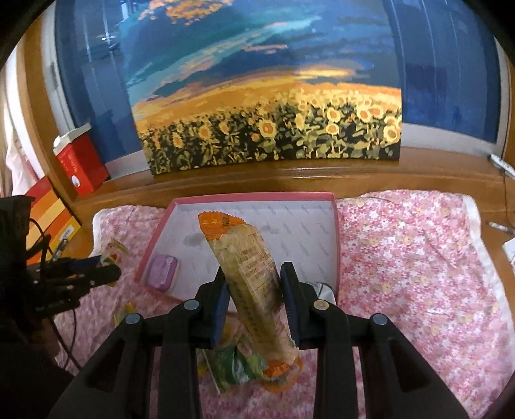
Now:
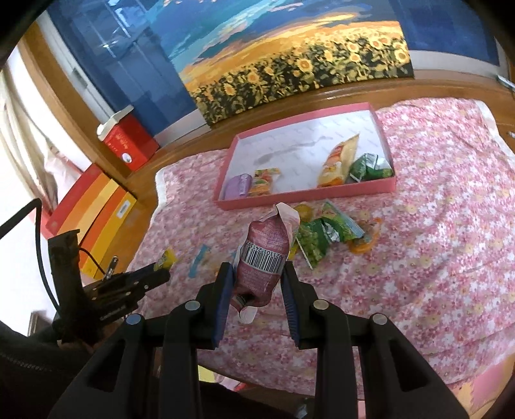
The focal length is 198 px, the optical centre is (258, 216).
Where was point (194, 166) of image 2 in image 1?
[130, 220]
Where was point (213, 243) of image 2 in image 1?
hidden
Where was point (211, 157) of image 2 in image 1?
[147, 215]
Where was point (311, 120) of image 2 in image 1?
[259, 202]
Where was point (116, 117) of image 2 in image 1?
[71, 135]
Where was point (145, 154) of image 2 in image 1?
[93, 183]
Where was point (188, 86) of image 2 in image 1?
[137, 125]
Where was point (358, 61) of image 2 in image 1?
[335, 134]
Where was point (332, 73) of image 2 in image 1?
[298, 144]
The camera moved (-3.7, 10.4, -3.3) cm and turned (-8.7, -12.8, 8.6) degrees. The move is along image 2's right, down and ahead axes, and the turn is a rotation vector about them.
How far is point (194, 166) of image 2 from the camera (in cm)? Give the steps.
In image 1: (130, 220)
Lens distortion: too large to triangulate
Depth by eye ≈ 45.9 cm
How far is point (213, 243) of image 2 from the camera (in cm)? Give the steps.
In image 1: hidden, so can't triangulate
Depth by eye ≈ 30.1 cm
